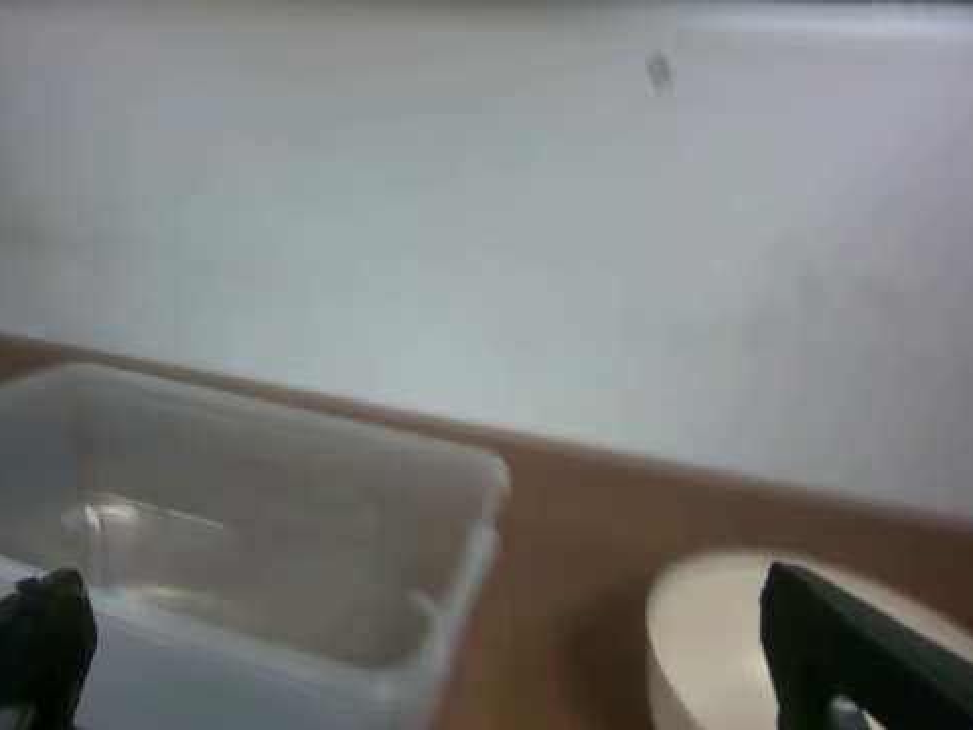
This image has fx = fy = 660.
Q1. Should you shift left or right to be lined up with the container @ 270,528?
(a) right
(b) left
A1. b

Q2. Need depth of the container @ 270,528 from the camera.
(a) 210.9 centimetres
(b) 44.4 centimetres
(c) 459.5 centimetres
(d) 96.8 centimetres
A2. b

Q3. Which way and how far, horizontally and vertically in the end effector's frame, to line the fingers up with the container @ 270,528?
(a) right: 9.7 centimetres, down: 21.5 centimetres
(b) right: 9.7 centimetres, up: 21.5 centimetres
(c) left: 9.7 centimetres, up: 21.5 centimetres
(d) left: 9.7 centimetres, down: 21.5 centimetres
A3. d

